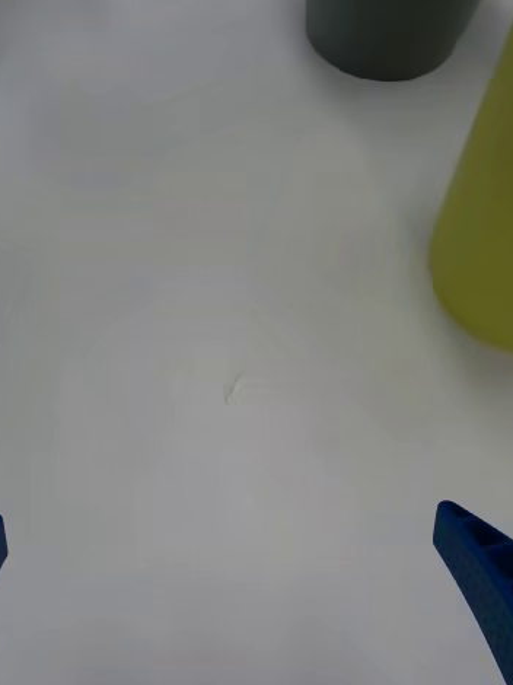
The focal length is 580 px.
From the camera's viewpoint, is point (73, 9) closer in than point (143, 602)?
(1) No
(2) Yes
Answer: (1)
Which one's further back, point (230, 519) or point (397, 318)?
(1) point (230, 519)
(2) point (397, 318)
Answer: (2)
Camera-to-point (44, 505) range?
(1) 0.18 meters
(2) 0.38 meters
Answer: (2)
